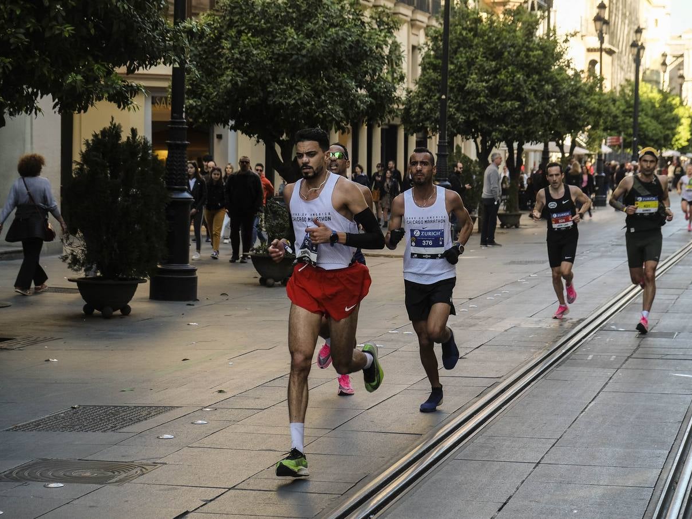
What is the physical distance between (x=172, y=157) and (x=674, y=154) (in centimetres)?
6779

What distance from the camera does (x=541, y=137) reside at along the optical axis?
37.7 metres

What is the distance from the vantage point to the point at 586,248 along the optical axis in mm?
25338

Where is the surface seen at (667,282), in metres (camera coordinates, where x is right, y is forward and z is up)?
(4.57, 17.64, -0.32)

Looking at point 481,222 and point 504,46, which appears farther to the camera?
point 504,46

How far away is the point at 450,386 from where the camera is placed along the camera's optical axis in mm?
9101

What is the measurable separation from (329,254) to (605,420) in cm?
223

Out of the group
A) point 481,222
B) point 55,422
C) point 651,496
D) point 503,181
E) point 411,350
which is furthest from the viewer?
point 503,181

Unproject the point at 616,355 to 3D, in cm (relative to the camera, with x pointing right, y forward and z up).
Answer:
(233, 1070, -83)

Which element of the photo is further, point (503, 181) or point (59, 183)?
point (503, 181)

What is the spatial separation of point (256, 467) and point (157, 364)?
151 inches

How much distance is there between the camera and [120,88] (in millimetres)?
12440

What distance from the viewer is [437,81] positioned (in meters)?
35.7

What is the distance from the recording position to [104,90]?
12.1 metres

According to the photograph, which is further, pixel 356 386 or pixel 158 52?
pixel 158 52

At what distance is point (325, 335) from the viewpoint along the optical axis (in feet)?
26.6

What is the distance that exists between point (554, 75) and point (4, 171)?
1963 cm

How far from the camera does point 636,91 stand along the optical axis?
50.4m

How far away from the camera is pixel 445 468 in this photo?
6.63 metres

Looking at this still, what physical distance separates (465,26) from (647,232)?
25215 millimetres

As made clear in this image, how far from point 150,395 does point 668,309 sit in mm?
7452

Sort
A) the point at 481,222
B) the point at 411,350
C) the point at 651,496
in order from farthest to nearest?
1. the point at 481,222
2. the point at 411,350
3. the point at 651,496

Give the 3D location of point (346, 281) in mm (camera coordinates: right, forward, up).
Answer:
(5, 6957, -124)
